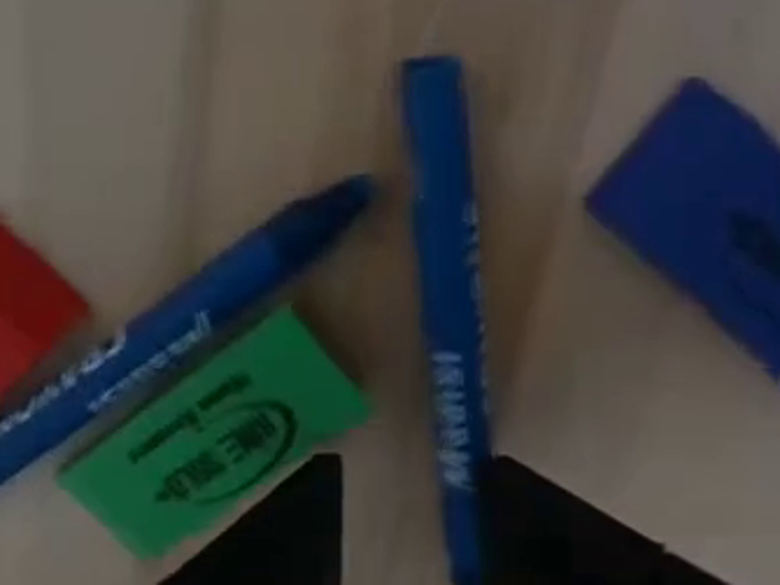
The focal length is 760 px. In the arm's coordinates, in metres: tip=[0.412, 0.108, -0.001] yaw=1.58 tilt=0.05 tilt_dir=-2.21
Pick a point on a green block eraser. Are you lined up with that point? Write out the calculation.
Green block eraser: pixel (215, 432)
Spot straight below the gripper: (421, 471)
Gap right in the picture: about -0.031 m
Gap up in the picture: about 0.008 m
Picture right, in the arm's axes = (cos(yaw), sin(yaw)) = (cos(1.58), sin(1.58)) = (-0.009, 1.000)
Picture up, in the arm's axes = (-sin(yaw), cos(yaw)) = (-1.000, -0.009)
Move = gap right * picture right + gap up * picture up = -0.031 * (-0.009, 1.000) + 0.008 * (-1.000, -0.009) = (-0.008, -0.031) m
Goal = tip + move = (0.412, 0.108) + (-0.008, -0.031) = (0.404, 0.077) m
Distance to move = sqrt((-0.008)^2 + (-0.031)^2) = 0.032 m
Lined up (within 0.02 m)? 0.032 >= 0.02, so no
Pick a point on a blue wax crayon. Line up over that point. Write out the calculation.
Blue wax crayon: pixel (441, 315)
Spot straight below the gripper: (421, 471)
Gap right in the picture: about 0.001 m
Gap up in the picture: about 0.027 m
Picture right, in the arm's axes = (cos(yaw), sin(yaw)) = (cos(1.58), sin(1.58)) = (-0.009, 1.000)
Picture up, in the arm's axes = (-sin(yaw), cos(yaw)) = (-1.000, -0.009)
Move = gap right * picture right + gap up * picture up = 0.001 * (-0.009, 1.000) + 0.027 * (-1.000, -0.009) = (-0.027, 0.001) m
Goal = tip + move = (0.412, 0.108) + (-0.027, 0.001) = (0.385, 0.109) m
Distance to move = sqrt((-0.027)^2 + 0.001^2) = 0.027 m
Lined up before the move (within 0.02 m)? 0.027 >= 0.02, so no
